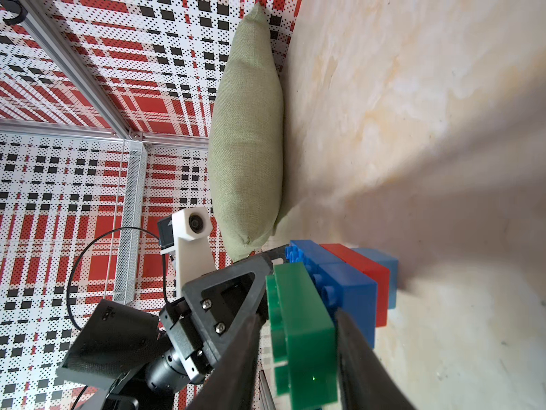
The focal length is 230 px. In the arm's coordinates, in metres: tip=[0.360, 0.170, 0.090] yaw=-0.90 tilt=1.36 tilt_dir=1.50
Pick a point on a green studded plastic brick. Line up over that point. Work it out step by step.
Green studded plastic brick: at (304, 319)
Where the gripper would land: (380, 326)
Gap right in the image ≈ 0.012 m, ignoring height (the point only appears left of the landing spot because of the viewpoint)
Gap up in the image ≈ 0.007 m
Image right, in the arm's axes = (cos(yaw), sin(yaw)) = (cos(-0.90), sin(-0.90)) = (0.622, -0.783)
Image up, in the arm's axes = (-sin(yaw), cos(yaw)) = (0.783, 0.622)
Move = gap right × image right + gap up × image up = 0.012 × (0.622, -0.783) + 0.007 × (0.783, 0.622) = (0.013, -0.005) m
Goal = tip + move = (0.360, 0.170) + (0.013, -0.005) = (0.373, 0.165) m
Distance to move = √(0.013² + (-0.005)²) = 0.014 m
Already lined up (within 0.02 m)? 0.014 < 0.02, so yes
